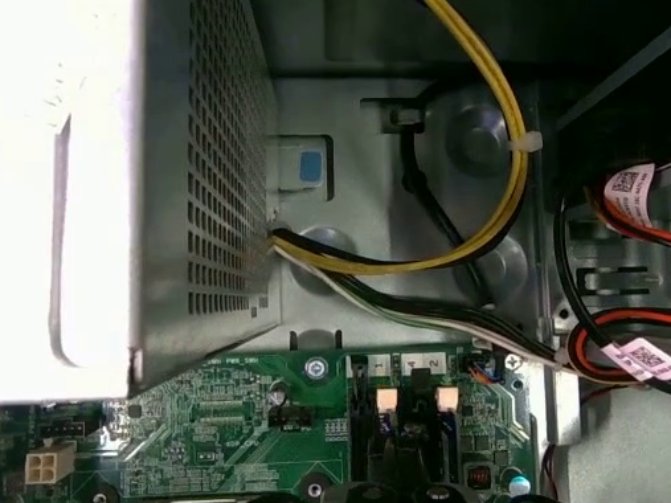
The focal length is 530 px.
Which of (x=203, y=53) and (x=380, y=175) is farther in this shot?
(x=380, y=175)

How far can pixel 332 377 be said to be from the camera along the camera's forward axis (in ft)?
0.628

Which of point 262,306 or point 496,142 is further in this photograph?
point 496,142

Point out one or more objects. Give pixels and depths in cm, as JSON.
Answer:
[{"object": "perforated power supply box", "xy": [98, 154], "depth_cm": 5.4}]

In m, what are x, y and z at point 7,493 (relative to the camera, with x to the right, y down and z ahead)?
(-0.114, 0.084, 0.186)

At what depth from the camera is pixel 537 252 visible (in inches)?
8.11

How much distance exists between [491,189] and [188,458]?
0.153 meters

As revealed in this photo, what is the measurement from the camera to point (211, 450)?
0.189 metres

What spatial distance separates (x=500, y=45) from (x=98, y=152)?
0.545 feet

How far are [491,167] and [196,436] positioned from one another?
15.3cm

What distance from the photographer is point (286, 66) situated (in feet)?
0.670

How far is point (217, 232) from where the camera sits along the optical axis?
92 millimetres

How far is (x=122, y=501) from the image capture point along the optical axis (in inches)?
7.34

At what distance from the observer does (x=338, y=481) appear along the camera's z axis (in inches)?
7.41

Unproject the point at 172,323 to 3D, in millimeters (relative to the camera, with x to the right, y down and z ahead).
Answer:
(-20, 9, 64)

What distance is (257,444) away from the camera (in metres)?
0.189

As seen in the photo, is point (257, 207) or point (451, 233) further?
point (451, 233)

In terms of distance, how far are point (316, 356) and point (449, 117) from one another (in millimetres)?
109
